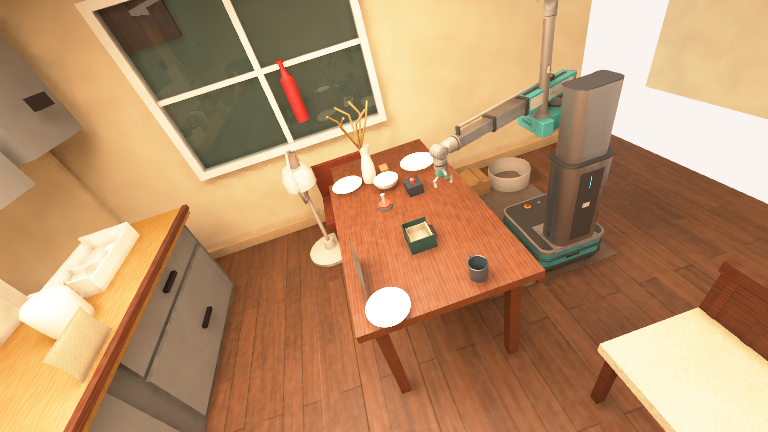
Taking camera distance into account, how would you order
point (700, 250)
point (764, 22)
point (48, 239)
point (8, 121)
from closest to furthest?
point (8, 121) → point (700, 250) → point (48, 239) → point (764, 22)

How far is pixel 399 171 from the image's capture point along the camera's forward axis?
7.551ft

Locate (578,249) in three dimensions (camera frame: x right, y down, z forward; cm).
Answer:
(135.8, 23.4, 217.3)

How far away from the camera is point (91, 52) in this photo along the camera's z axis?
2.259 meters

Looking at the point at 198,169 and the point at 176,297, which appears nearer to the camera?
the point at 176,297

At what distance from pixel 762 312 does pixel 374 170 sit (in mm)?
1939

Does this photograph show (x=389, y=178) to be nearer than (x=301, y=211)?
Yes

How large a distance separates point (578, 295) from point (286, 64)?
2.777 meters

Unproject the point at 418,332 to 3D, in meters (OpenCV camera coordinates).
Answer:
(0.242, 0.816, 2.179)

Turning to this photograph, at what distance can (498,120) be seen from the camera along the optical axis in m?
1.567

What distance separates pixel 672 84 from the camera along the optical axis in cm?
374.2

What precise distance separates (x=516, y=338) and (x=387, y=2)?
263.4 cm

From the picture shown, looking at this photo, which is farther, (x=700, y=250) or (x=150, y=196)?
(x=150, y=196)

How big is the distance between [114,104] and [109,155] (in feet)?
1.542

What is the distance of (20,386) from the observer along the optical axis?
4.685 feet

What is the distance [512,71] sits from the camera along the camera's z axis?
3070 mm

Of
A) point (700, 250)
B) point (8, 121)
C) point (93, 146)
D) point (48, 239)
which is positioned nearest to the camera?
point (8, 121)

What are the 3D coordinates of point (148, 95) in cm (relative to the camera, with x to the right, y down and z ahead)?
(-181.9, -93.1, 240.4)

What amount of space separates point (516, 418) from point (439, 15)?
2960mm

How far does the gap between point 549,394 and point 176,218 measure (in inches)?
106.19

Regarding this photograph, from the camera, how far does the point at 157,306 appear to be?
1934 millimetres

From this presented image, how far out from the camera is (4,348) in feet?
5.437

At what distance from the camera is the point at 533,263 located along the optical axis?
1.413 meters
